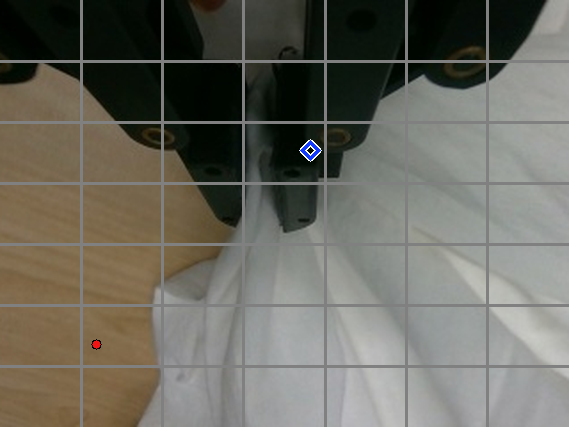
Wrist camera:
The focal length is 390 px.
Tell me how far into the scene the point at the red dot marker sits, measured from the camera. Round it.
15 centimetres
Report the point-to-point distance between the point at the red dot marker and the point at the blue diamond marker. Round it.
12 centimetres
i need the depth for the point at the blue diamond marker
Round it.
7 centimetres
